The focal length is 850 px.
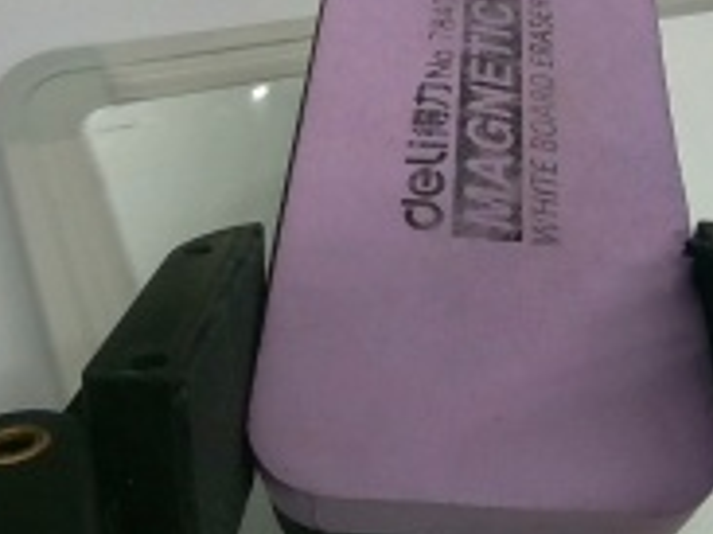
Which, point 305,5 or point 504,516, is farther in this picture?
point 305,5

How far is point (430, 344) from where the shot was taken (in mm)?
89

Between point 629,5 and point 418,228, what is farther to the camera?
point 629,5

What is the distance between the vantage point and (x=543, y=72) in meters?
0.11

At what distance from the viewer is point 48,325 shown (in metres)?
0.15

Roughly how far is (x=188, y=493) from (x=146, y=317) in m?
0.02

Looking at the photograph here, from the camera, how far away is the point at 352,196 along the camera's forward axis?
3.85 inches

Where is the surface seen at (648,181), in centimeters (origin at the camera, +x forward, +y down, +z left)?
(9.9, -1.0, -3.5)

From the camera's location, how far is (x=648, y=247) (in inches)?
3.73

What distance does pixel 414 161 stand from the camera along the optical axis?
0.325 feet

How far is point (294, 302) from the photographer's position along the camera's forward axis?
92mm

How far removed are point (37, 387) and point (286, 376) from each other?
0.08 meters

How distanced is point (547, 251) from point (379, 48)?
0.04m

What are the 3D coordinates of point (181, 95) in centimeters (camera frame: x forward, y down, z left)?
(18.9, -3.8, 3.8)

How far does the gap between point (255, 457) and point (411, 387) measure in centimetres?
1.7

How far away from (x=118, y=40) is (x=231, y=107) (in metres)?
0.03

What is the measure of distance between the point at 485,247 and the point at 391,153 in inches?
0.64

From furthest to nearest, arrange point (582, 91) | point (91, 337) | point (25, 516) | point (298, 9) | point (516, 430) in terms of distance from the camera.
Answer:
point (298, 9) > point (91, 337) > point (582, 91) > point (516, 430) > point (25, 516)

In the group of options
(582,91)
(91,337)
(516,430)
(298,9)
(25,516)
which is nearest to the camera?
(25,516)

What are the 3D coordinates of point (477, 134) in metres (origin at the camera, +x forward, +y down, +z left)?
(0.101, -0.016, -0.015)

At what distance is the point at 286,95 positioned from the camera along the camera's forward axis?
19.4cm

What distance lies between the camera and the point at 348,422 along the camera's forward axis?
0.09 metres

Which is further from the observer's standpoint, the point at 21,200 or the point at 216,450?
the point at 21,200
